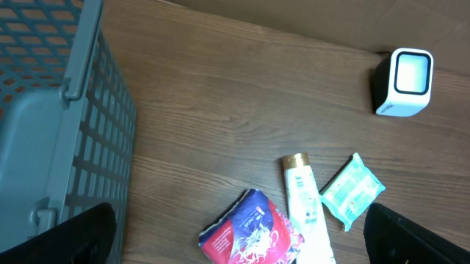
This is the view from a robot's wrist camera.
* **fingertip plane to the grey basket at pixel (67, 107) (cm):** 11.8
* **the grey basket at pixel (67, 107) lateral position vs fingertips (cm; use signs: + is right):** -14.2
